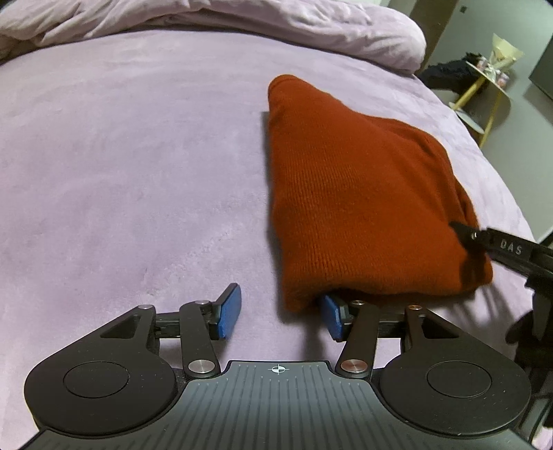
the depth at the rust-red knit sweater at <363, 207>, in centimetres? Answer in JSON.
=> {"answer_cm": 15.0}
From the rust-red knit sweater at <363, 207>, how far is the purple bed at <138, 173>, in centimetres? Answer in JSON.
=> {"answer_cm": 18.3}
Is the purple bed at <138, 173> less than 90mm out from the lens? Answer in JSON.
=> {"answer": false}
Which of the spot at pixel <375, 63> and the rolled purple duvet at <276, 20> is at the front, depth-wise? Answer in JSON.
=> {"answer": "rolled purple duvet at <276, 20>"}
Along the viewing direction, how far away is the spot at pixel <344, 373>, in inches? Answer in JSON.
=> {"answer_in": 2.4}
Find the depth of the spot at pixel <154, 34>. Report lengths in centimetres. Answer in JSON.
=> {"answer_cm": 45.4}
